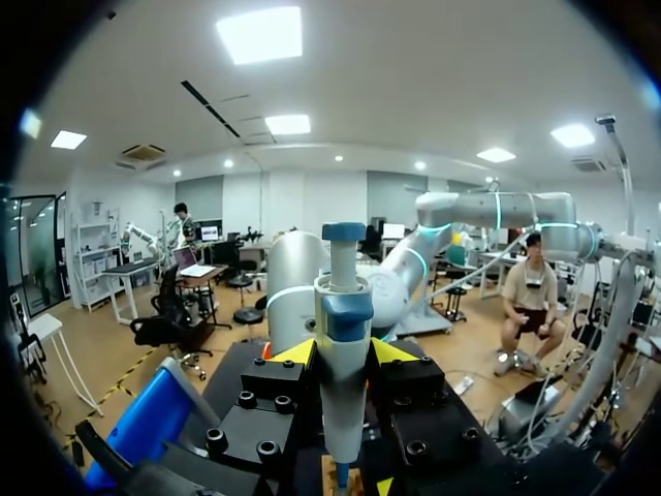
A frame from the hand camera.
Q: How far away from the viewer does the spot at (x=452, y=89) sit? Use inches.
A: It's 60.0 in away.
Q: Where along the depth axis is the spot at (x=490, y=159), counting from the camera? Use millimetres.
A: Roughly 3300 mm from the viewpoint.
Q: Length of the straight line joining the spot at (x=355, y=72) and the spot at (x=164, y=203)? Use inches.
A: The distance is about 228.6 in.
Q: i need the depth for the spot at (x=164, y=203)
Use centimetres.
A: Its depth is about 445.7 cm.
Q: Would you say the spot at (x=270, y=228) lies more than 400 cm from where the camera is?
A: Yes.
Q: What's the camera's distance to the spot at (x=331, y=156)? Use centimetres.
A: 408.6 cm.
